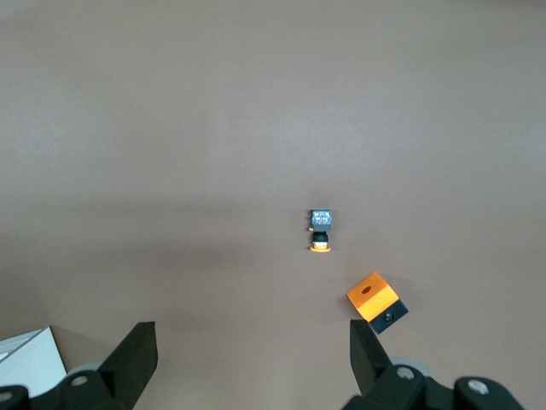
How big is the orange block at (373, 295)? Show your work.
Physical size ≈ 7.1 cm
Edge pixels: (356, 309), (388, 284)
Size in the image = √((388 − 356)² + (309 − 284)²) = 41 px
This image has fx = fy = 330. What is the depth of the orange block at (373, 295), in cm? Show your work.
Distance from the camera = focal length × physical size ÷ size in the image = 330 × 7.1 ÷ 41 = 57.1 cm
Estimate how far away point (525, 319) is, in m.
0.670
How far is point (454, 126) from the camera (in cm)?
61.6
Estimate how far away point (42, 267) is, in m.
0.621
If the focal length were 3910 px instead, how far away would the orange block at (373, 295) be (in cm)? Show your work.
Distance from the camera = focal length × physical size ÷ size in the image = 3910 × 7.1 ÷ 41 = 677.1 cm
